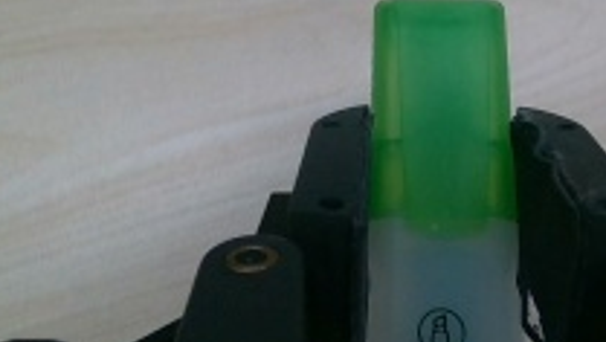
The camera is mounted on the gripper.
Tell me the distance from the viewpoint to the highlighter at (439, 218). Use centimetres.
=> 9.4 cm.
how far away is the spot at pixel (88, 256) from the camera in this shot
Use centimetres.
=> 14.4 cm.
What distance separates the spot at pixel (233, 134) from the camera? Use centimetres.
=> 15.3 cm.
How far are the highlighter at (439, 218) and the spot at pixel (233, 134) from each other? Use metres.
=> 0.071 m.
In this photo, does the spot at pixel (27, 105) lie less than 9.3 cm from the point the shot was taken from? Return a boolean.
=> False
